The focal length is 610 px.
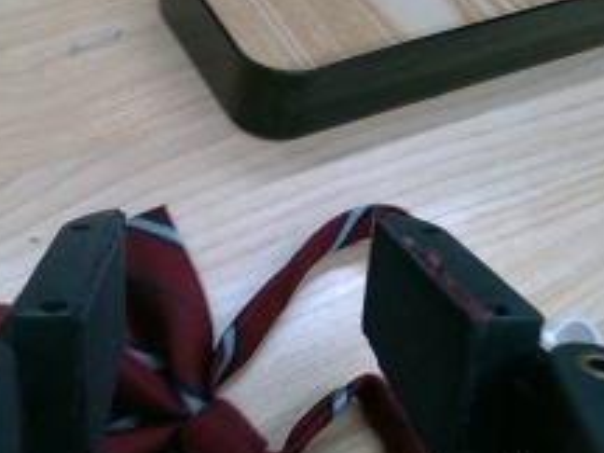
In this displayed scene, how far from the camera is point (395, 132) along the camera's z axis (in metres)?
0.223

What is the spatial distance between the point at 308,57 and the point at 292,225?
0.070 meters

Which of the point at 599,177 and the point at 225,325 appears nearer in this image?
the point at 225,325

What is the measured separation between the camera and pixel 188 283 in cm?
15.3

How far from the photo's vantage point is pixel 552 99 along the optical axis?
0.816 feet

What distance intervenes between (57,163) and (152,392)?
0.290 ft

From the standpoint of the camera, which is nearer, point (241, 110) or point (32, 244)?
point (32, 244)

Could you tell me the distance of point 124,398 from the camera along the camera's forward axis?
5.43 inches

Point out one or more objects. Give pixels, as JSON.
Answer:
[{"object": "striped maroon bow tie", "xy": [185, 429]}]

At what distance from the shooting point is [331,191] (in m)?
0.201

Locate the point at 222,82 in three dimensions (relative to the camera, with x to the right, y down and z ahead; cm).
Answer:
(-2.8, -4.9, 20.6)

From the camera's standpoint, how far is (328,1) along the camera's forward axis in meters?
0.246

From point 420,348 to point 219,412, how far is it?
64 mm

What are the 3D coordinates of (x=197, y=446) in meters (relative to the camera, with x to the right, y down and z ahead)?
(-0.024, 0.049, 0.134)

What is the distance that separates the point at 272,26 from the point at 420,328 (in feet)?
0.559

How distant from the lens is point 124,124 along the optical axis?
0.661 feet

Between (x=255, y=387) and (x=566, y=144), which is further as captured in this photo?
(x=566, y=144)

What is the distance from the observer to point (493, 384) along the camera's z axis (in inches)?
3.12
